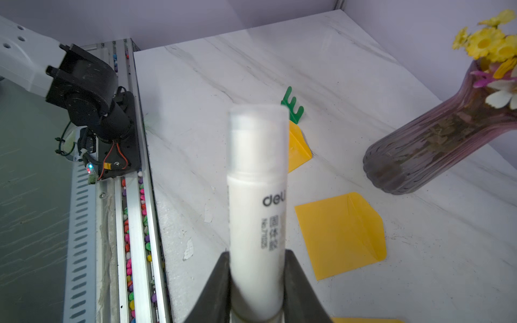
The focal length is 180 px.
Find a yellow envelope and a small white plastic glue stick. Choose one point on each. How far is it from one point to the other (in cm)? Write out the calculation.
Yellow envelope: pixel (342, 227), depth: about 31.9 cm
Small white plastic glue stick: pixel (259, 123), depth: about 6.4 cm
Offset across the image: about 19.6 cm
Depth offset = 31.9 - 6.4 = 25.5 cm
Total distance = sqrt(offset across the image^2 + depth offset^2) = sqrt(19.6^2 + 25.5^2) = 32.2 cm
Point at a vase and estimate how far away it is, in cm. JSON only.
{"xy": [426, 146], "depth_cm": 25.6}
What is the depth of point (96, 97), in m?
0.275
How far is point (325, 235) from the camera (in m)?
0.311
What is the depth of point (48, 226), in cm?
29.9
